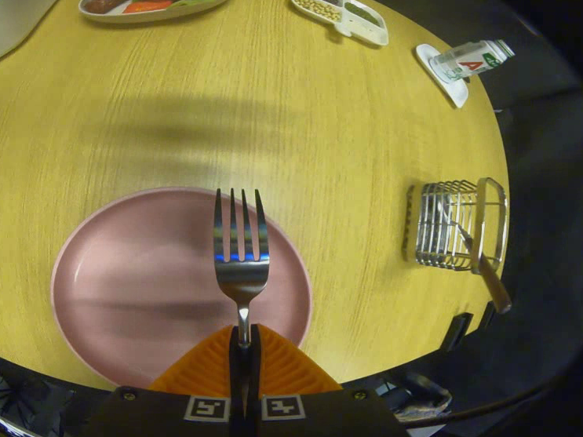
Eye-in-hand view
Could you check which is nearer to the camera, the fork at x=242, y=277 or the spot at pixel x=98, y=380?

the fork at x=242, y=277

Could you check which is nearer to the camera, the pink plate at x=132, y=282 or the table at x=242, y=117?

the pink plate

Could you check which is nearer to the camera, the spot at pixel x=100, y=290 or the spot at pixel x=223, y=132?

the spot at pixel x=100, y=290

